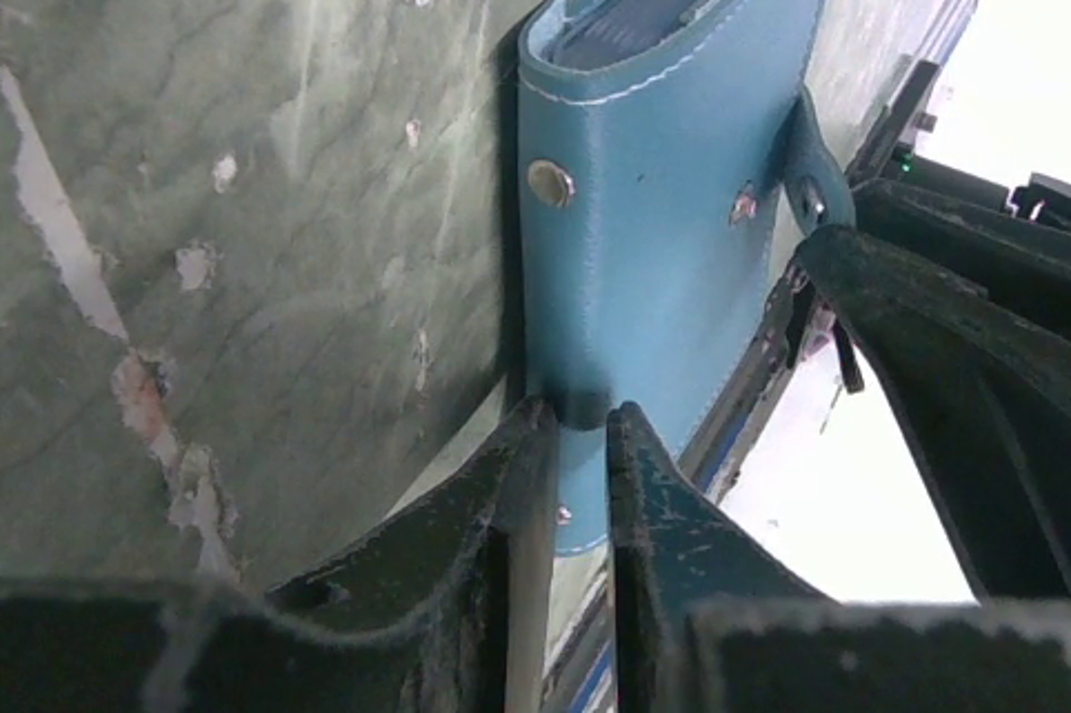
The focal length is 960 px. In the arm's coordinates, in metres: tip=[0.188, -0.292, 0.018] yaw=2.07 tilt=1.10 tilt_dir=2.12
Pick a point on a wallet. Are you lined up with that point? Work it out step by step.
Wallet: pixel (672, 138)
Going straight down, the gripper lands at: (580, 413)
Offset right in the picture ≈ 0.026 m
Offset up in the picture ≈ 0.036 m
Picture right, in the arm's axes = (cos(yaw), sin(yaw)) = (cos(2.07), sin(2.07)) = (-0.479, 0.878)
Picture up, in the arm's axes = (-sin(yaw), cos(yaw)) = (-0.878, -0.479)
Move = offset right × picture right + offset up × picture up = 0.026 × (-0.479, 0.878) + 0.036 × (-0.878, -0.479) = (-0.044, 0.006) m
Goal = tip + move = (0.188, -0.292) + (-0.044, 0.006) = (0.144, -0.286) m
Length of the move = √((-0.044)² + 0.006²) = 0.044 m
Lined up (within 0.02 m)? 0.044 ≥ 0.02, so no
